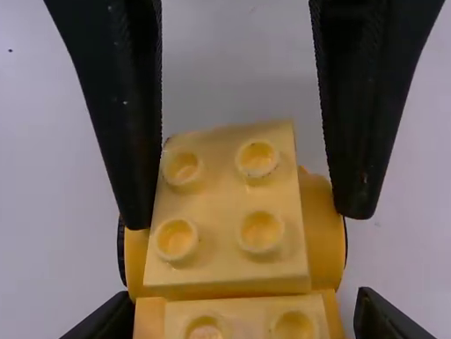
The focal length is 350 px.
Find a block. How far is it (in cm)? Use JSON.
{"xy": [228, 239], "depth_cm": 7.1}
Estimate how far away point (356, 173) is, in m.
0.074
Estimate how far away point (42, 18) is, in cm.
17.9
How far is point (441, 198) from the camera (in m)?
0.133
